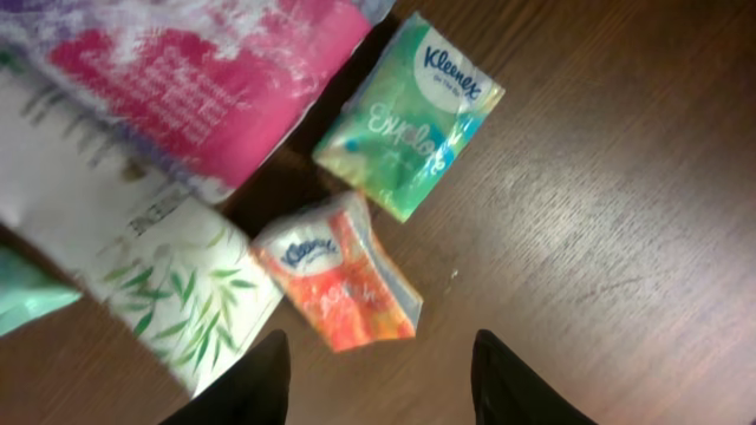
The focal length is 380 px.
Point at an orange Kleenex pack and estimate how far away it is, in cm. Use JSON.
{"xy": [339, 286], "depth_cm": 17.7}
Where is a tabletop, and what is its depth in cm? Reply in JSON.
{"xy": [614, 236], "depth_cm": 23.5}
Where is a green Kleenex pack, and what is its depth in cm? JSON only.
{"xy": [408, 118], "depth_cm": 15.4}
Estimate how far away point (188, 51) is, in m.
0.111
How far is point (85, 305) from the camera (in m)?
0.190
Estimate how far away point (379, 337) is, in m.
0.189
